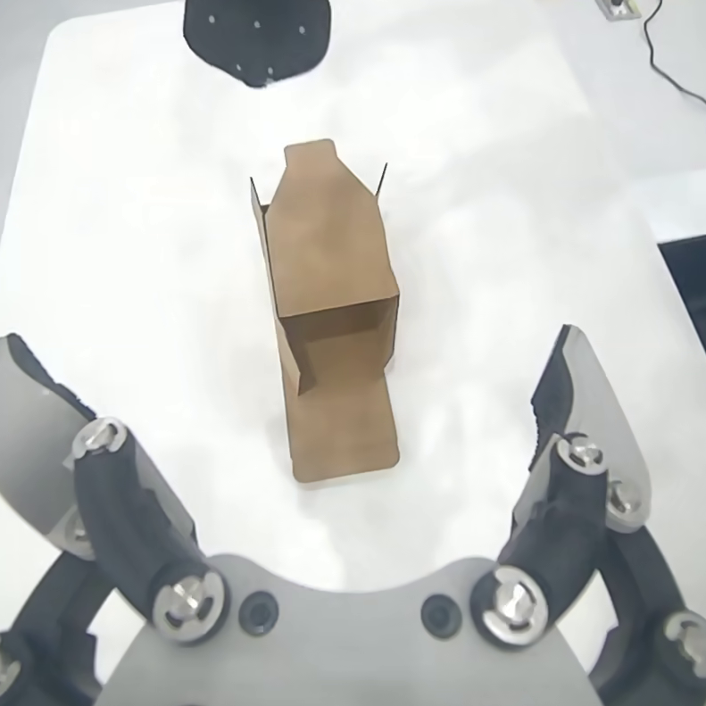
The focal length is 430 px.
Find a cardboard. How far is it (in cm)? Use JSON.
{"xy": [336, 294], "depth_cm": 27.5}
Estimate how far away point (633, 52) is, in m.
1.253
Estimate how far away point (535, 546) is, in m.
0.066
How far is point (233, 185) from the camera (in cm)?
40.4
